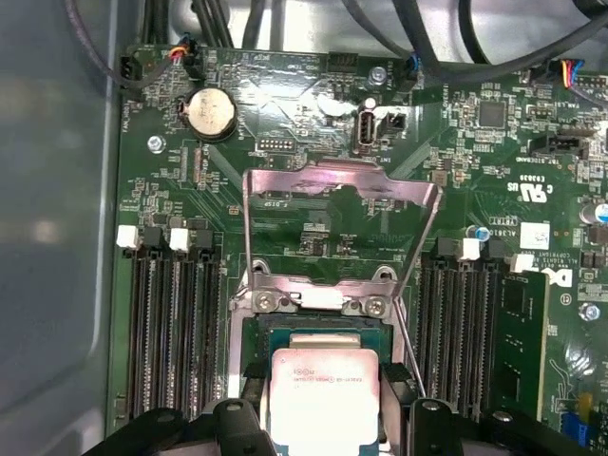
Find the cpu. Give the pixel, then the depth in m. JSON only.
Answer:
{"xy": [323, 389], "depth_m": 0.144}

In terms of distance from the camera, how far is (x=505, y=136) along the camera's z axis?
16.7 centimetres

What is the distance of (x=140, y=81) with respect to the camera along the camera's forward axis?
0.486 ft

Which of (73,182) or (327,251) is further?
(327,251)

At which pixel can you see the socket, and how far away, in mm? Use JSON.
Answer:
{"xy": [318, 304], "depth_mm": 161}

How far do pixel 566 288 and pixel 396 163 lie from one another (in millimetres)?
96

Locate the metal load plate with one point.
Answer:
(342,185)

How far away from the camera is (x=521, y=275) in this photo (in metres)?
0.148

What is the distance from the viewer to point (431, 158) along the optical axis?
0.167 metres

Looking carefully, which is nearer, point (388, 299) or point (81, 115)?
point (81, 115)

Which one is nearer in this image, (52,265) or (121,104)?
(52,265)

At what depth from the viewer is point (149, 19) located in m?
0.178

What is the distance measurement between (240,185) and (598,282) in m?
0.167

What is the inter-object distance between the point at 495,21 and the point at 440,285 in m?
0.131

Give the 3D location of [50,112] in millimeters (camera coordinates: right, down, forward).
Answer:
(-83, -39, 121)

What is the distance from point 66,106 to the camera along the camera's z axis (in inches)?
5.10

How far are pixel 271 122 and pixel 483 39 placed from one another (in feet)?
0.365

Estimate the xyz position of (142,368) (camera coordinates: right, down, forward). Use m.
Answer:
(-0.070, 0.059, 0.163)

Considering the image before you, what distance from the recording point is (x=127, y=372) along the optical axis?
0.534 feet

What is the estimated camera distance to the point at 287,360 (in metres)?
0.144
